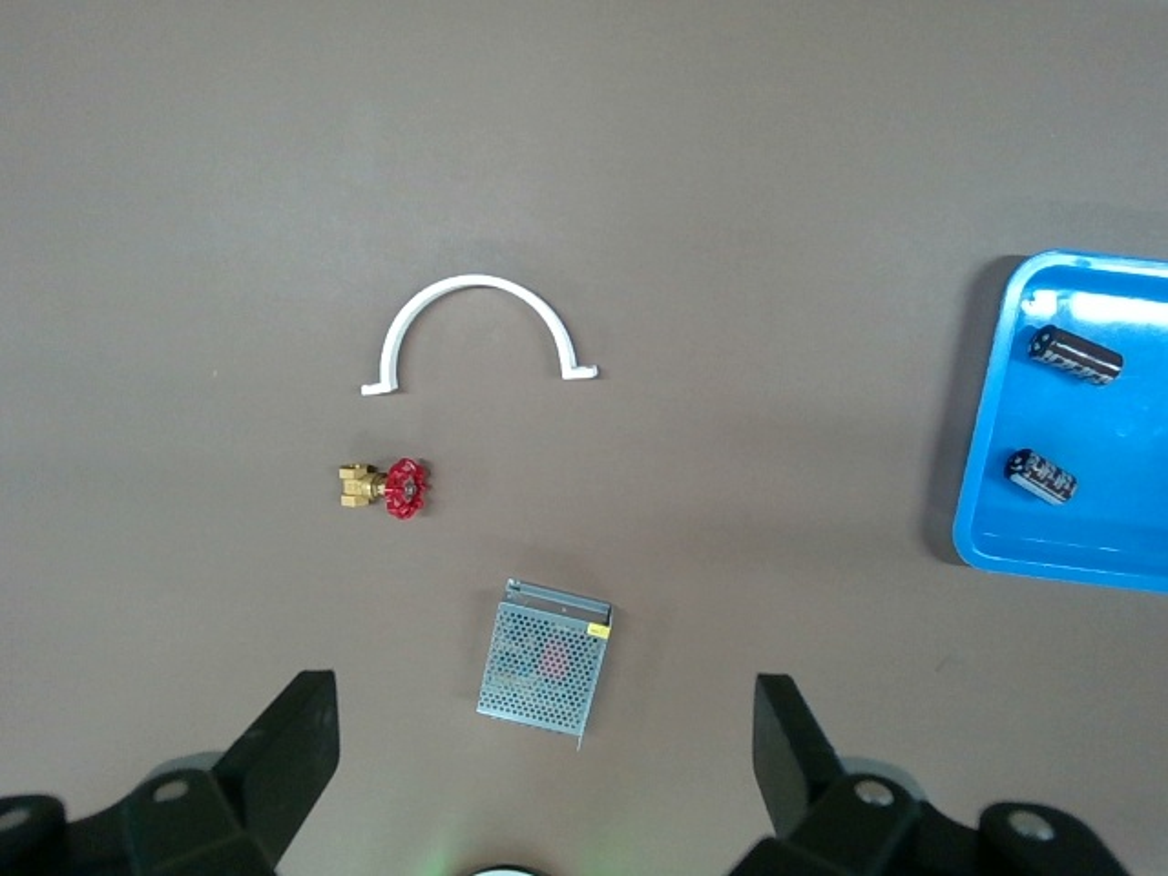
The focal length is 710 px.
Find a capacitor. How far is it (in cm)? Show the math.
Position in the image: (1061, 347)
Endpoints: (1034, 338), (1118, 372)
Size in the image = √((1118 − 1034)² + (372 − 338)²) = 91 px
True size ≈ 6.9 cm
Distance = focal length × true size ÷ size in the image = 710 × 6.9 ÷ 91 = 53.8 cm
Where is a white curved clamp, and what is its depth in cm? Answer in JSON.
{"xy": [471, 281], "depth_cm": 58.2}
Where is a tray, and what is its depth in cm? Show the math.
Position in the image: (1105, 433)
Endpoints: (1058, 578), (1095, 254)
Size in the image = √((1095 − 1058)² + (578 − 254)²) = 326 px
True size ≈ 26.2 cm
Distance = focal length × true size ÷ size in the image = 710 × 26.2 ÷ 326 = 57.1 cm
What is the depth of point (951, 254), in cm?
57.7
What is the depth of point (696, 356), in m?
0.603
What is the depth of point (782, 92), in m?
0.562
